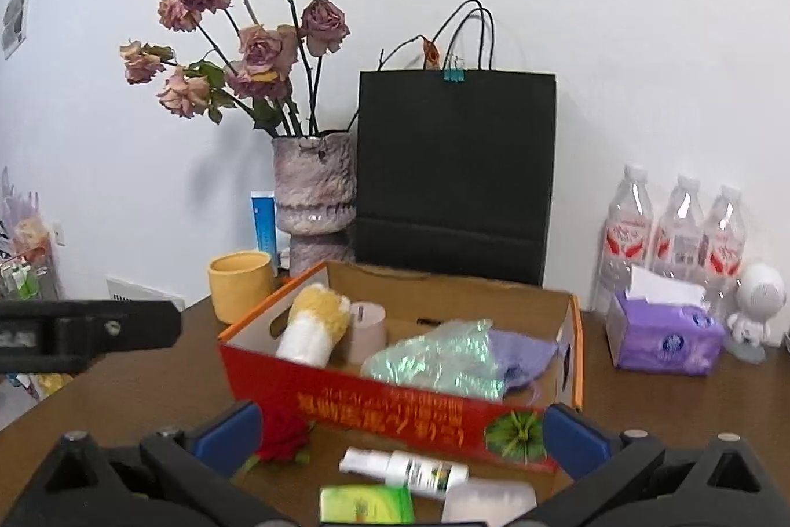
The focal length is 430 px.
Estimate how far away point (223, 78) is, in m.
0.562
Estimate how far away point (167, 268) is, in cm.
99.5
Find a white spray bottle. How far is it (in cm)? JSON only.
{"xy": [403, 468], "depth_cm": 30.6}
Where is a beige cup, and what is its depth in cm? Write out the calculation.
Position in the image: (367, 332)
Endpoints: (355, 366), (375, 303)
Size in pixels = √((375 − 355)² + (366 − 303)²) = 66 px
Real size ≈ 7.5 cm
Distance = focal length × real size ÷ size in pixels = 430 × 7.5 ÷ 66 = 48.9 cm
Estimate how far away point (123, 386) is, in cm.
42.4
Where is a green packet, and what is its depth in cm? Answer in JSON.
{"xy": [365, 503], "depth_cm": 28.2}
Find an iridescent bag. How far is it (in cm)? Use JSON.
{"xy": [438, 358], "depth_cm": 40.2}
